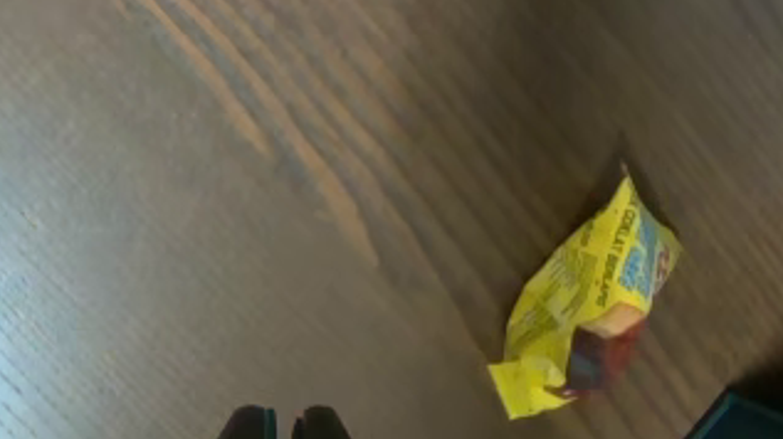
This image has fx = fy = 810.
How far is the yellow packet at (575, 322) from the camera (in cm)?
32.2
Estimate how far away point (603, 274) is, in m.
0.302
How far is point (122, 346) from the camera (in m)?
0.305
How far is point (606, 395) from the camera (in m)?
0.340
